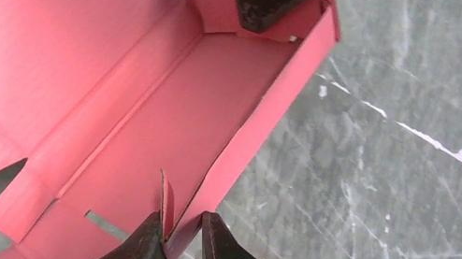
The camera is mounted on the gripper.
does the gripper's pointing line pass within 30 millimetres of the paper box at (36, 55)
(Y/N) N.
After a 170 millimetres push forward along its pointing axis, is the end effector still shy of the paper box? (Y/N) N.
